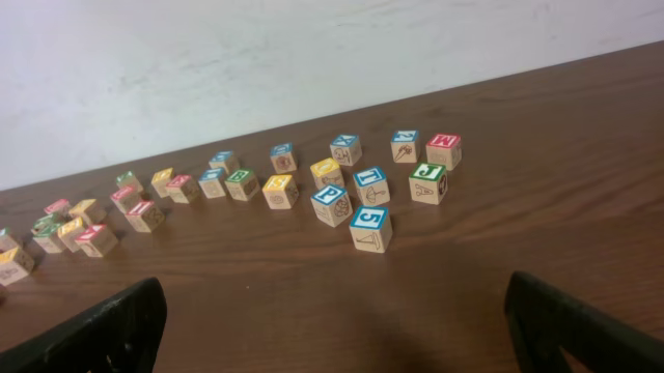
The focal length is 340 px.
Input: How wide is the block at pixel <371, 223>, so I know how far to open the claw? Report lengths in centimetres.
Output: My estimate is 3.9 cm.
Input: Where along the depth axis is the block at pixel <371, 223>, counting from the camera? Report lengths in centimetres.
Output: 30.3 cm.
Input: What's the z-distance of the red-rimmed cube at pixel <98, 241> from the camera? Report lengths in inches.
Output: The depth is 16.3 in.
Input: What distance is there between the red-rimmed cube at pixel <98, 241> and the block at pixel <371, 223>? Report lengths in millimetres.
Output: 346 mm or so.
